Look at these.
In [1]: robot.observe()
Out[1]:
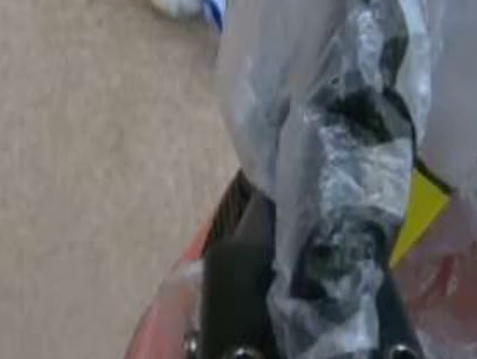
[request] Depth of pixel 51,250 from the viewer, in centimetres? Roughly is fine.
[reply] 46
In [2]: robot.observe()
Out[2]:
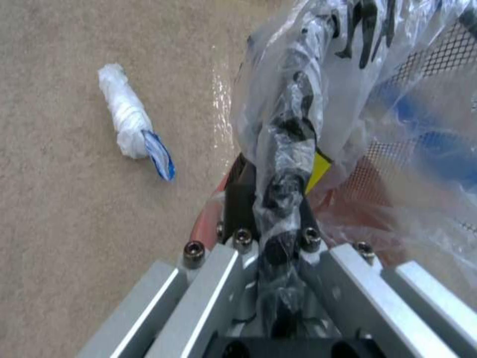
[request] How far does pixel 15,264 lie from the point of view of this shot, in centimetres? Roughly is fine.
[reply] 35
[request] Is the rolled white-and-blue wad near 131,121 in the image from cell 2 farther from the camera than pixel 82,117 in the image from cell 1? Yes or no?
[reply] No
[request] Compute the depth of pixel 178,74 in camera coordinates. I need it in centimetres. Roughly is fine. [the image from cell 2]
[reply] 52
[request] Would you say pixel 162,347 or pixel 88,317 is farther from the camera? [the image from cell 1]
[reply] pixel 88,317
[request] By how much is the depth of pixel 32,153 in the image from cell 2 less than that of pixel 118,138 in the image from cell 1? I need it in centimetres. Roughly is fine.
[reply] 11
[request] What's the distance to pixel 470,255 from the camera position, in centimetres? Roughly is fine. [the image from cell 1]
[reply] 19
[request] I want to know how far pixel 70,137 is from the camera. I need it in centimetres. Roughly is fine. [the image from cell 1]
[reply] 49
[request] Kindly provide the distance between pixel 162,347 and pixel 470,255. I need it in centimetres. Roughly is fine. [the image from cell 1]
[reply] 12
